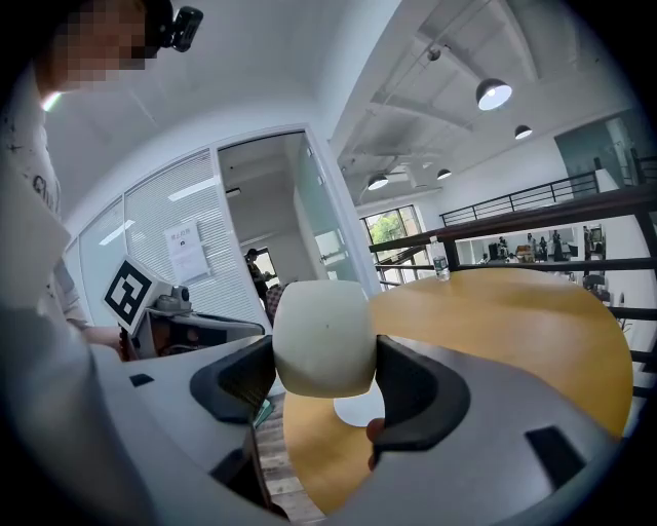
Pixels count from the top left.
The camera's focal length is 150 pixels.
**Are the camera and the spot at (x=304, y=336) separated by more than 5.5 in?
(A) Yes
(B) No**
B

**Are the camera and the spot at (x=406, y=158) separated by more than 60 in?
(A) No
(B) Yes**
B

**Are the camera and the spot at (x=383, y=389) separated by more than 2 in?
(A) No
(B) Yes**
B

